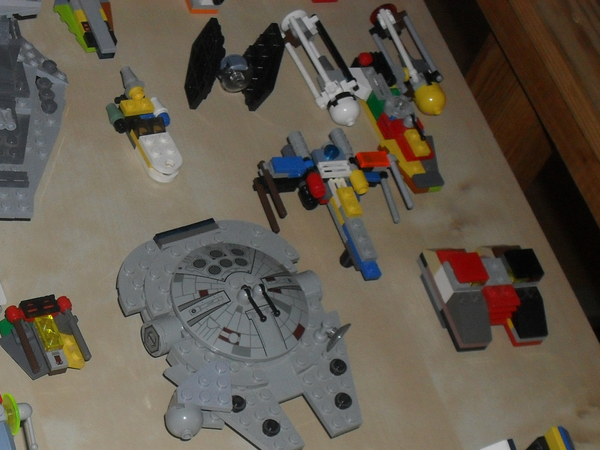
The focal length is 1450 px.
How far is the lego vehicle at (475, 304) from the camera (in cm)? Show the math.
Endpoints: (421, 274), (544, 274)
Actual size ≈ 6.0 cm
Size in pixels = 544 - 421 = 123 px
Distance from the camera = focal length * actual size / size in pixels = 1450 * 6.0 / 123 = 70.7 cm
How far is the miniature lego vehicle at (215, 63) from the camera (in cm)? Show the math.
Endpoints: (187, 66), (279, 66)
Actual size ≈ 4.6 cm
Size in pixels = 279 - 187 = 92 px
Distance from the camera = focal length * actual size / size in pixels = 1450 * 4.6 / 92 = 72.5 cm
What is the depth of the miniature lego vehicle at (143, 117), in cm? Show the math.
Endpoints: (124, 66), (170, 181)
Actual size ≈ 6.1 cm
Size in pixels = sqrt((170 - 124)^2 + (181 - 66)^2) = 124 px
Distance from the camera = focal length * actual size / size in pixels = 1450 * 6.1 / 124 = 71.3 cm
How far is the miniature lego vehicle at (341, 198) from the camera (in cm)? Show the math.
Endpoints: (291, 132), (378, 278)
Actual size ≈ 8.2 cm
Size in pixels = sqrt((378 - 291)^2 + (278 - 132)^2) = 170 px
Distance from the camera = focal length * actual size / size in pixels = 1450 * 8.2 / 170 = 69.9 cm
